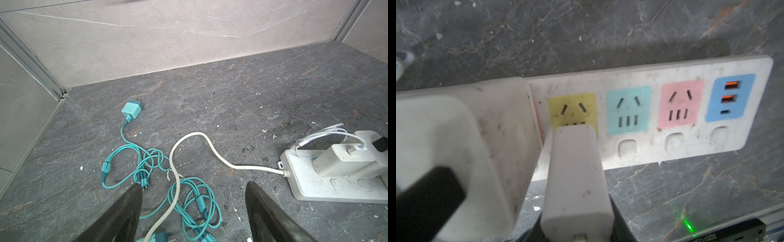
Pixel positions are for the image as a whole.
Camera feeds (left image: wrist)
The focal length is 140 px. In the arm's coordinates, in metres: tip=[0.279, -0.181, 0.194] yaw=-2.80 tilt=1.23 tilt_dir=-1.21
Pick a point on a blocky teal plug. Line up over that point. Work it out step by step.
Blocky teal plug: pixel (131, 109)
Spot straight below the gripper: (200, 226)
Error right in the picture ≈ -0.186 m
Error up in the picture ≈ 0.248 m
Picture right, in the arm's axes = (cos(yaw), sin(yaw)) = (cos(-2.80), sin(-2.80)) = (-0.942, -0.335)
Picture up, in the arm's axes = (-sin(yaw), cos(yaw)) = (0.335, -0.942)
Move = error right × picture right + error up × picture up = -0.186 × (-0.942, -0.335) + 0.248 × (0.335, -0.942) = (0.258, -0.171) m
New position = tip + move = (0.279, -0.181) + (0.258, -0.171) = (0.537, -0.352) m
Length of the move = √(0.258² + (-0.171)²) = 0.310 m
Lined up already (within 0.02 m)? 0.310 ≥ 0.02, so no
